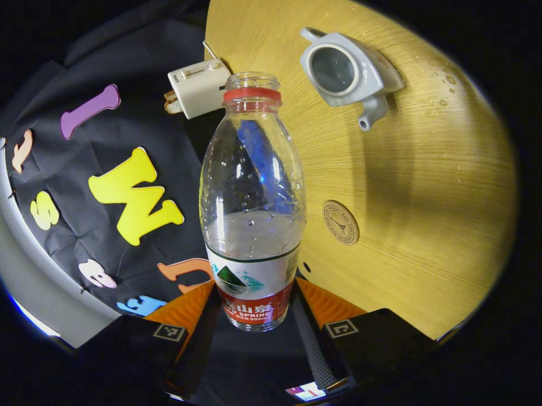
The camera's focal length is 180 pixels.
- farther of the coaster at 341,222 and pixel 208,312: The coaster at 341,222.
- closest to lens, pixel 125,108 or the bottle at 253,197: The bottle at 253,197.
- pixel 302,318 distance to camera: 0.090 m.
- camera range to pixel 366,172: 0.215 m.
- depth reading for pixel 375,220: 0.231 m.
